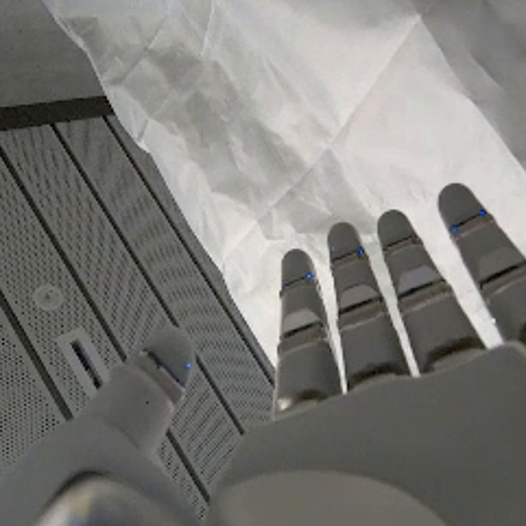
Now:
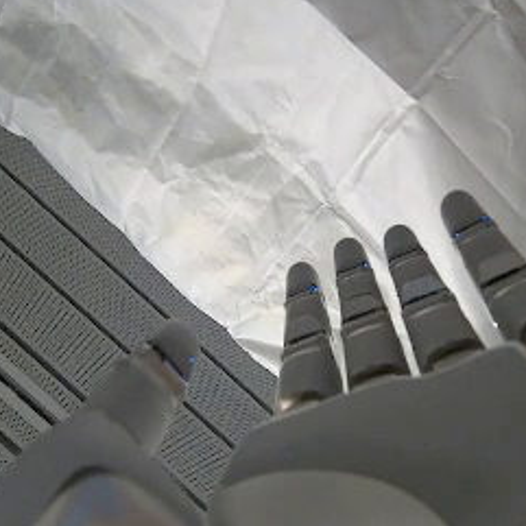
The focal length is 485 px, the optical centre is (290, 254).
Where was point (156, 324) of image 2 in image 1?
[234, 344]
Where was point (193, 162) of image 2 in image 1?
[304, 228]
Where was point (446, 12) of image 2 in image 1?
out of view
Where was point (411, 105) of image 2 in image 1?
out of view
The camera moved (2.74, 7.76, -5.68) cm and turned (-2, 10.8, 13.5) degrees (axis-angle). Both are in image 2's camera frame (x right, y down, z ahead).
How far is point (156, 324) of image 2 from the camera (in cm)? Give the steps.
In image 1: (234, 344)
Lens distortion: small, but non-square pixels can throw off triangulation
Depth ≈ 162.6 cm
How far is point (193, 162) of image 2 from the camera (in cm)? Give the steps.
In image 1: (304, 228)
Lens distortion: small, but non-square pixels can throw off triangulation
Depth ≈ 69.7 cm
